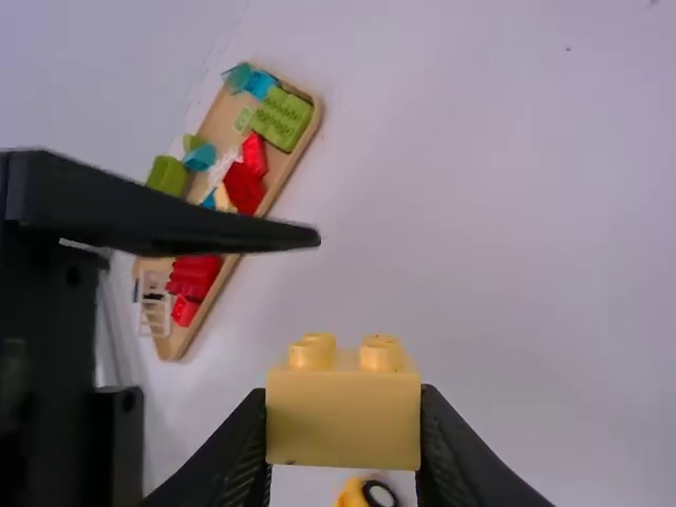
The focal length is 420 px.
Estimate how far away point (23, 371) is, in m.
0.106
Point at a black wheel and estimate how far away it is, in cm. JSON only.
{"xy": [376, 490], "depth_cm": 27.2}
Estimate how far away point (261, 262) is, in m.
0.456
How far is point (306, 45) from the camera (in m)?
0.517
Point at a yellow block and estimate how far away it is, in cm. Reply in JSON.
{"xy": [343, 406], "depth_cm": 8.5}
